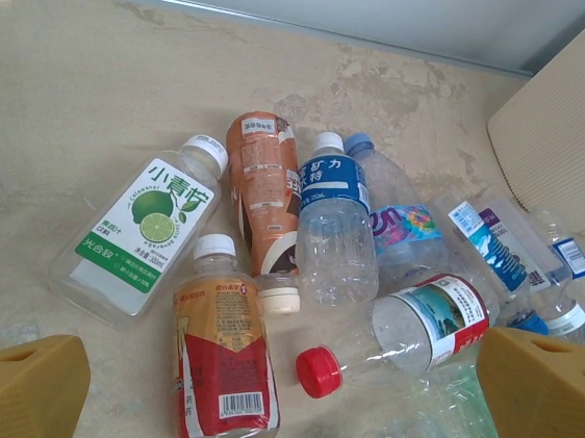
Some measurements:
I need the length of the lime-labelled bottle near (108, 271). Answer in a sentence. I'd guess 15.6 cm.
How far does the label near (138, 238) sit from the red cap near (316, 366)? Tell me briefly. Best guess: 14.7 cm.
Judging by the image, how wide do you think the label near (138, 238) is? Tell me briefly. Roughly 5.4 cm.
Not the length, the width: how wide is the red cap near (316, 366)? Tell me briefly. About 3.0 cm, judging by the image.
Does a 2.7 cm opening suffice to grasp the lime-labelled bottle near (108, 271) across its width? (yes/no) No
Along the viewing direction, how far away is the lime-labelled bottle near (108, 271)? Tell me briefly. Depth: 24.6 cm.
